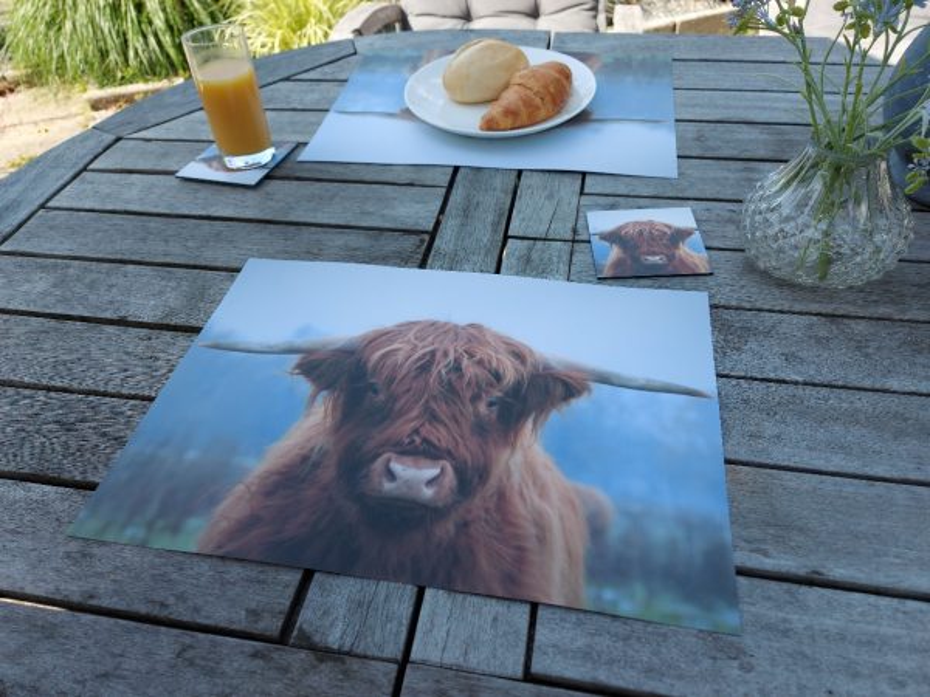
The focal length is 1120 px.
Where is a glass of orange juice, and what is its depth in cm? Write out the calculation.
Pixel: (230, 93)
Opposite edges: (208, 27), (253, 166)
Size in the image = √((253 - 208)² + (166 - 27)²) = 146 px
Physical size ≈ 14.8 cm
Depth = focal length × physical size / size in the image = 1120 × 14.8 / 146 = 113.5 cm
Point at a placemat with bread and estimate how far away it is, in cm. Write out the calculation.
Pixel: (506, 110)
Opposite edges: (301, 85), (673, 110)
Size in the image = √((673 - 301)² + (110 - 85)²) = 373 px
Physical size ≈ 40.3 cm
Depth = focal length × physical size / size in the image = 1120 × 40.3 / 373 = 121.0 cm
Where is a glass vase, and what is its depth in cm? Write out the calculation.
Pixel: (828, 220)
Opposite edges: (743, 225), (912, 216)
Size in the image = √((912 - 743)² + (225 - 216)²) = 169 px
Physical size ≈ 14.3 cm
Depth = focal length × physical size / size in the image = 1120 × 14.3 / 169 = 94.8 cm
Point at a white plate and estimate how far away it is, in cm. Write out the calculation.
Pixel: (471, 113)
Opposite edges: (406, 104), (595, 89)
Size in the image = √((595 - 406)² + (104 - 89)²) = 190 px
Physical size ≈ 20.9 cm
Depth = focal length × physical size / size in the image = 1120 × 20.9 / 190 = 123.2 cm
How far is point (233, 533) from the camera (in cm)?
82.3
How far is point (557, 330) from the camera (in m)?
0.945
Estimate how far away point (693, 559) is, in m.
0.795
